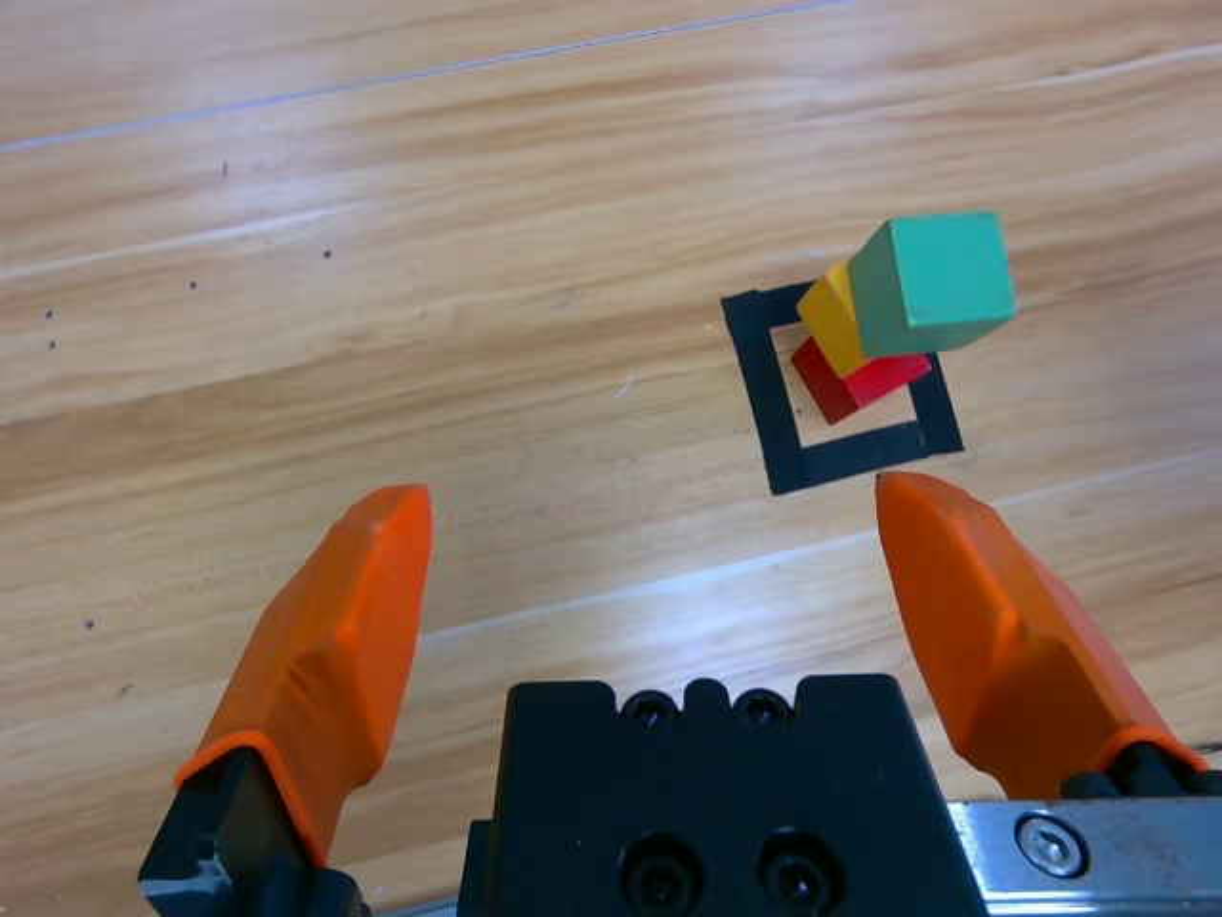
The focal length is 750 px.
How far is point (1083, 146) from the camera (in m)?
0.405
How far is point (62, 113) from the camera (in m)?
0.380
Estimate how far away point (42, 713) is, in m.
0.336
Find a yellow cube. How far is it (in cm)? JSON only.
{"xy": [829, 314], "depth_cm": 31.3}
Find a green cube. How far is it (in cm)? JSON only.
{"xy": [930, 276], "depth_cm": 26.1}
